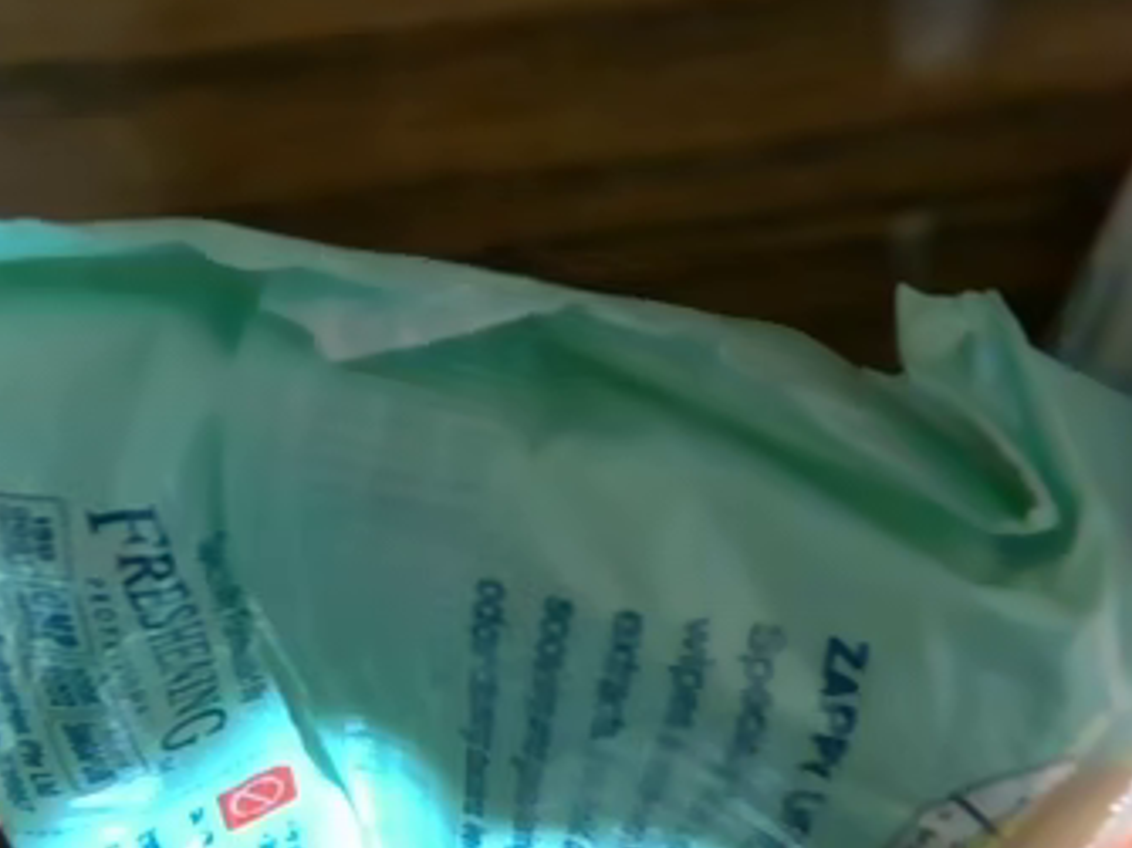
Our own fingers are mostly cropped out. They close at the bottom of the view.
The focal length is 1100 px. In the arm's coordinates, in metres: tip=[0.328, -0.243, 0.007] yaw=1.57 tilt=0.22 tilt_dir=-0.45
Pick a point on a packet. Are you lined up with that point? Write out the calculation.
Packet: pixel (522, 636)
Going straight down, the gripper lands at: (422, 828)
Gap right in the image ≈ 0.007 m
Gap up in the image ≈ 0.040 m
Image right, in the arm's axes = (cos(yaw), sin(yaw)) = (cos(1.57), sin(1.57)) = (0.001, 1.000)
Image up, in the arm's axes = (-sin(yaw), cos(yaw)) = (-1.000, 0.001)
Move = gap right × image right + gap up × image up = 0.007 × (0.001, 1.000) + 0.040 × (-1.000, 0.001) = (-0.040, 0.007) m
Goal = tip + move = (0.328, -0.243) + (-0.040, 0.007) = (0.288, -0.236) m
Length of the move = √((-0.040)² + 0.007²) = 0.041 m
Lined up (within 0.02 m)? 0.041 ≥ 0.02, so no
